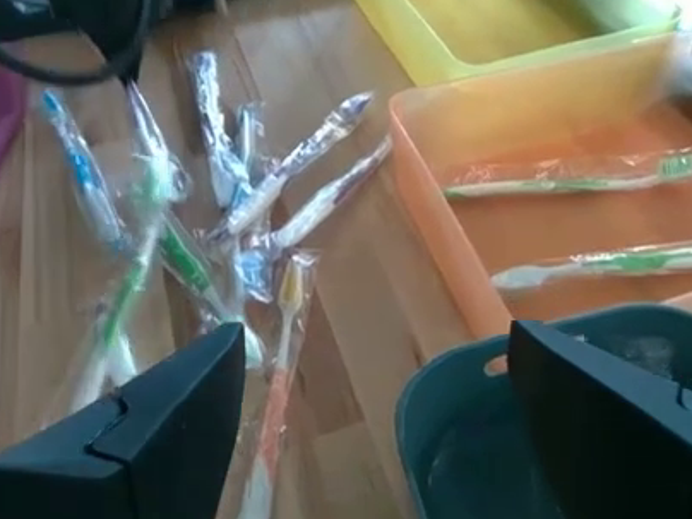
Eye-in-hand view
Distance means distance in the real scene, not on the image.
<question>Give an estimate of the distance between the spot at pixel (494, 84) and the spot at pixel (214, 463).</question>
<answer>0.334 m</answer>
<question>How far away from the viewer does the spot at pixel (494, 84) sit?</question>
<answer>0.363 m</answer>
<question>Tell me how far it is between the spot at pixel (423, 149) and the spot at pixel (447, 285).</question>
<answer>0.098 m</answer>
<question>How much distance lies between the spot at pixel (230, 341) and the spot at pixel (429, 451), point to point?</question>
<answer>0.191 m</answer>
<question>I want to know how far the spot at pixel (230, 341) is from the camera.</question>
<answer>0.094 m</answer>
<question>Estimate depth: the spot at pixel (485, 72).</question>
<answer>0.357 m</answer>
